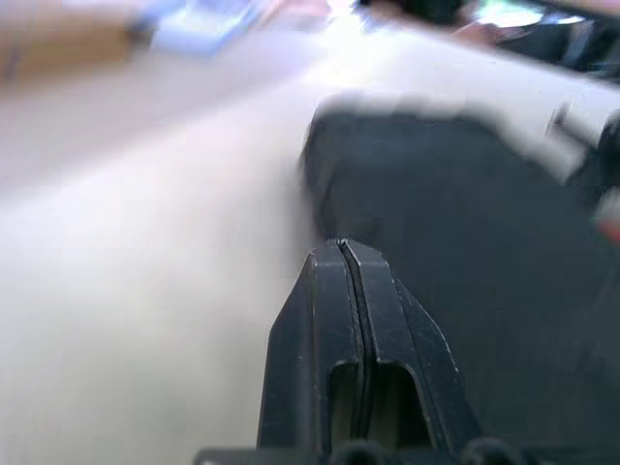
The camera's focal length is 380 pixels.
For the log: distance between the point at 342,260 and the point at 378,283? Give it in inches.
0.3 in.
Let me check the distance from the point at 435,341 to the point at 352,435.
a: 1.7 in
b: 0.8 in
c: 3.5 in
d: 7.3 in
b
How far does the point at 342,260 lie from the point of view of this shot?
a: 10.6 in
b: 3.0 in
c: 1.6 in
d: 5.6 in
b
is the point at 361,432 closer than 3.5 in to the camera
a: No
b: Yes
b
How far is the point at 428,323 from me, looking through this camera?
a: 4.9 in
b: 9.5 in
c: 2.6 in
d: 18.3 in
c
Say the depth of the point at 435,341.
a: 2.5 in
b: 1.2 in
a
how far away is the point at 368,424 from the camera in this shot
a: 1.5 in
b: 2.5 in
b
